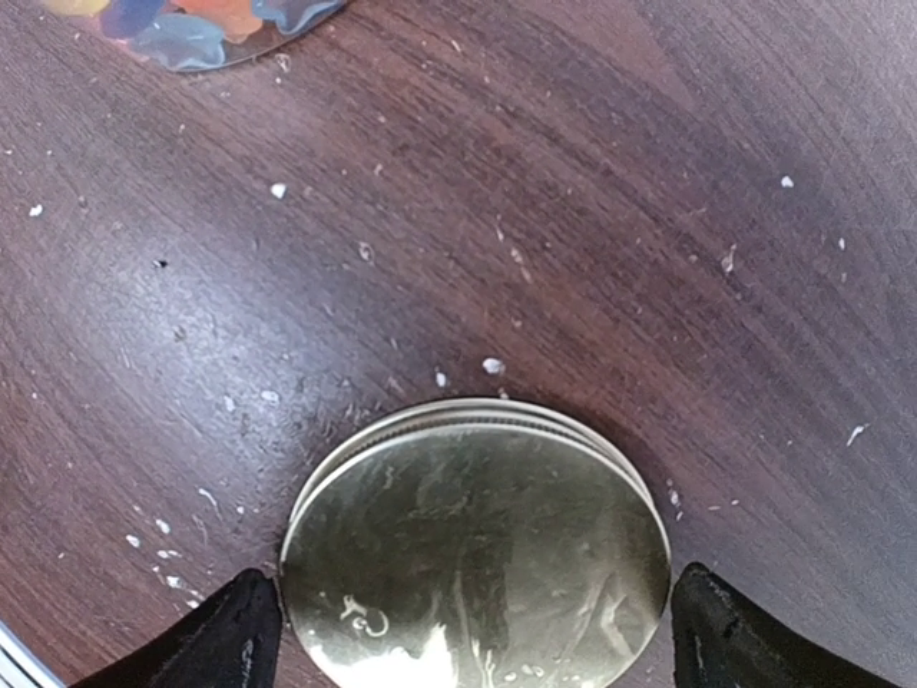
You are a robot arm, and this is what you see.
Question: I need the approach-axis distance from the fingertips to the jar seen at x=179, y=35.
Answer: Approx. 2.2 cm

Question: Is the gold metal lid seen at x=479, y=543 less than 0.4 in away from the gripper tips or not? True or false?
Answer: False

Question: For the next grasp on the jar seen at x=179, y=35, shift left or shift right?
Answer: Left

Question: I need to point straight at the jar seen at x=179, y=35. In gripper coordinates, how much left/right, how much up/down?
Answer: Left: 5.5 cm, up: 11.2 cm

